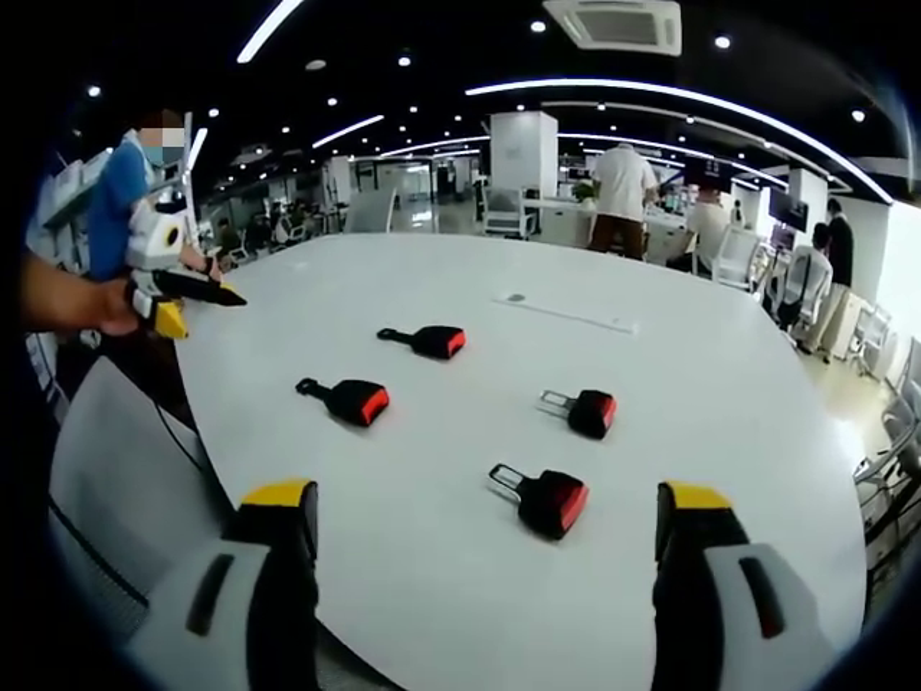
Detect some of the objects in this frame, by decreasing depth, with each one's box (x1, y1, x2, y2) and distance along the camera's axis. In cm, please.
- white pillar: [322, 155, 351, 206]; 556.0 cm
- white pillar: [491, 112, 558, 197]; 472.9 cm
- white desk: [522, 197, 596, 248]; 310.3 cm
- green potted plant: [573, 181, 597, 207]; 305.6 cm
- white chair: [484, 187, 537, 239]; 304.3 cm
- white chair: [342, 187, 396, 233]; 163.3 cm
- black seat belt buckle: [377, 325, 466, 360]; 43.2 cm
- white desk: [177, 235, 865, 691]; 40.8 cm
- black seat belt buckle: [295, 379, 390, 428]; 31.2 cm
- black seat belt buckle: [540, 390, 617, 441]; 29.4 cm
- black seat belt buckle: [489, 464, 589, 540]; 20.9 cm

